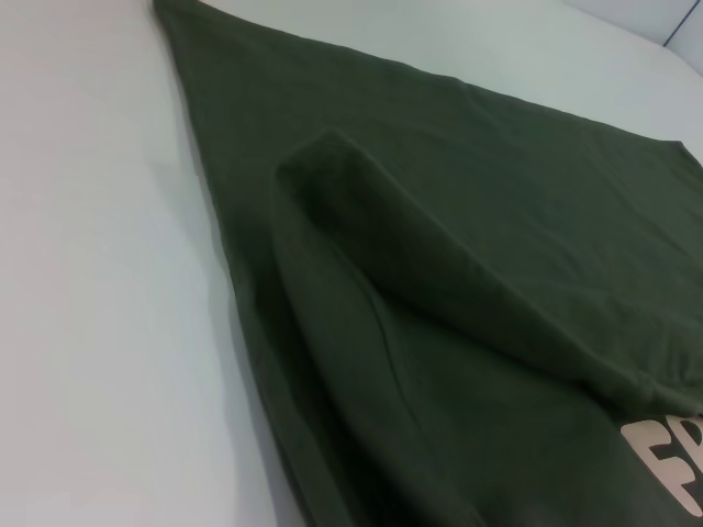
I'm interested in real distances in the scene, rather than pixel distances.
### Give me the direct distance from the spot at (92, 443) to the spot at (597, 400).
22.0 centimeters.

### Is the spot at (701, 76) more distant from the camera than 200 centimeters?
No.

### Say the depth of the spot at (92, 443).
19.7 centimeters.

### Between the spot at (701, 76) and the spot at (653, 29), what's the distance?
9.9 centimeters.

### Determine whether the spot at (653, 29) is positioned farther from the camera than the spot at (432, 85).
Yes.

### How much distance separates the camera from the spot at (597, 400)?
30.9 centimeters.

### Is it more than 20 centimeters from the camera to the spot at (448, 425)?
Yes.

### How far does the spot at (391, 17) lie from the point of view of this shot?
58.4 centimeters.

